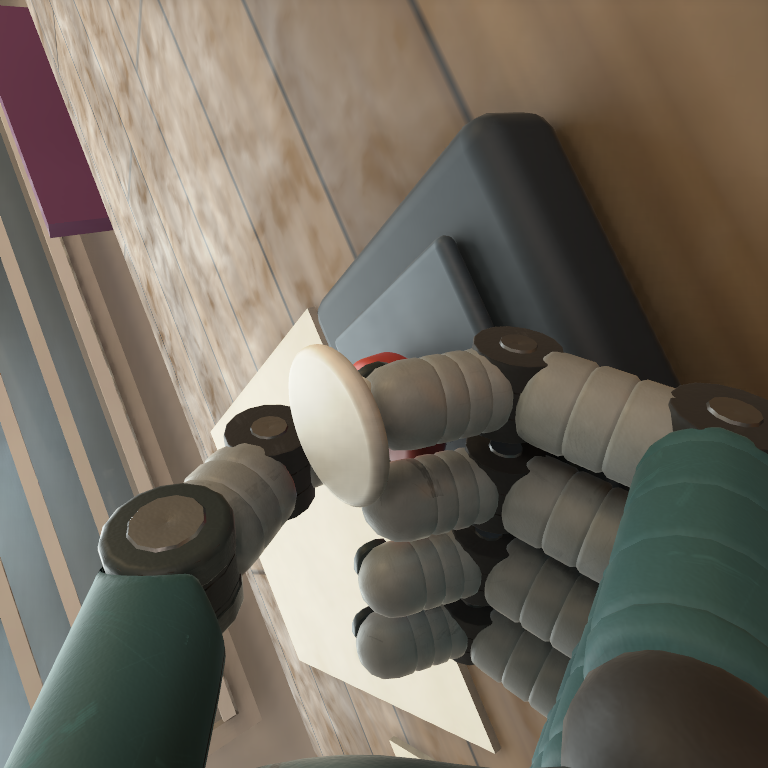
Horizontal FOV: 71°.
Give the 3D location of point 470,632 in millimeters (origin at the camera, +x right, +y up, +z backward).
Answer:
(20, -59, -125)

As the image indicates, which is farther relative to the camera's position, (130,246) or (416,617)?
(130,246)

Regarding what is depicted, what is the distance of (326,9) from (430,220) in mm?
110

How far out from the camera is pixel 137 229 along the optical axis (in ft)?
1.694

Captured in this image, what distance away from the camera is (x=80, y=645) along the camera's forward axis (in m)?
0.076

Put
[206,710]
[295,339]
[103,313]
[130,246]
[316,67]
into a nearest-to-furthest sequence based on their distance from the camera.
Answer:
[206,710] < [316,67] < [295,339] < [130,246] < [103,313]

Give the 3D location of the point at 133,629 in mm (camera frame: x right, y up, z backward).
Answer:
(-36, -36, -77)

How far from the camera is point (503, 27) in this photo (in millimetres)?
134

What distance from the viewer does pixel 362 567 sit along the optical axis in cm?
11.4

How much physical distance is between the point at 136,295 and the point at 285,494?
1.341 meters

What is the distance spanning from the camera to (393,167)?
0.183m

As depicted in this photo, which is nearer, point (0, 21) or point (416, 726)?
point (416, 726)

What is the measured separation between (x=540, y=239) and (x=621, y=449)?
0.052 metres

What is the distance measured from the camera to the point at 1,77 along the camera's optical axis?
0.836 meters

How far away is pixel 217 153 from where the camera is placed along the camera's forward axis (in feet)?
0.997

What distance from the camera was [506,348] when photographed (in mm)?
93

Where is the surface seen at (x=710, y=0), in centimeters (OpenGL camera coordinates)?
(6.0, 7.1, -9.8)

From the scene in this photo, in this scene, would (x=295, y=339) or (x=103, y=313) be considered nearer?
(x=295, y=339)

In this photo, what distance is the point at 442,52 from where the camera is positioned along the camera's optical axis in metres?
0.152

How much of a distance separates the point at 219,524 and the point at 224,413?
372 millimetres

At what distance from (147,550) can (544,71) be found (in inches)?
5.34

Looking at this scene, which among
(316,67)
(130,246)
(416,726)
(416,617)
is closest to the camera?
(416,617)

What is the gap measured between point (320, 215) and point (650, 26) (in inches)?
5.86
